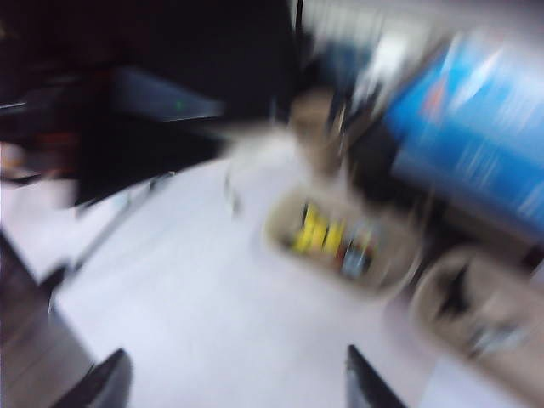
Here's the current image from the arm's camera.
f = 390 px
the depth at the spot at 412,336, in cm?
41.8 cm.
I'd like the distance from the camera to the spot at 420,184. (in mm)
399 mm.
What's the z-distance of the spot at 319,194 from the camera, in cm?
50.8 cm.
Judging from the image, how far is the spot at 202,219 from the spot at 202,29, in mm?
260 mm.
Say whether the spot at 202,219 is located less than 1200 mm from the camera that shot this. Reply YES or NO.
YES.
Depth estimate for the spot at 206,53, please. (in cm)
50.9 cm.
